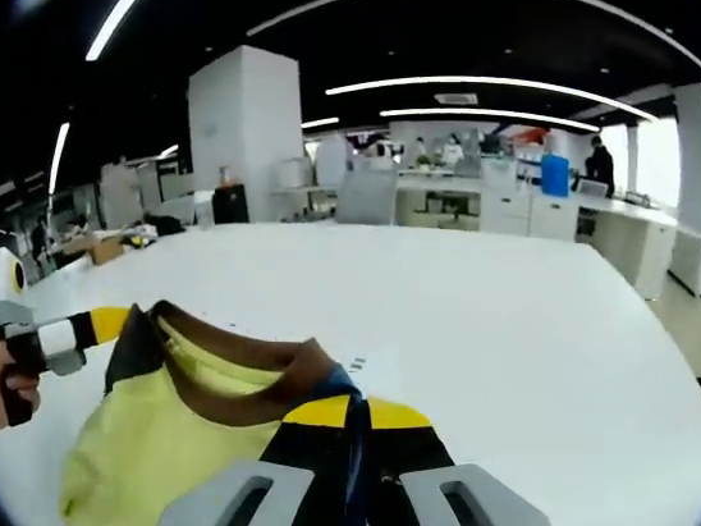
Q1. Can you see whether the large white bench at [528, 326] or the blue container at [555, 174] is farther from the camera?
A1. the blue container

Q2. From the camera's point of view, is pixel [380, 392] or pixel [567, 215] farther away?
A2. pixel [567, 215]

Q3. Using depth, how far is the large white bench at [528, 326] from pixel [223, 120]?
A3. 305.7 cm

Q4. Depth check: is pixel [489, 346] in front of pixel [466, 376] from the camera's point of view?
A4. no

Q5. What distance is pixel [223, 120] from the camera at?
A5. 236.8 cm

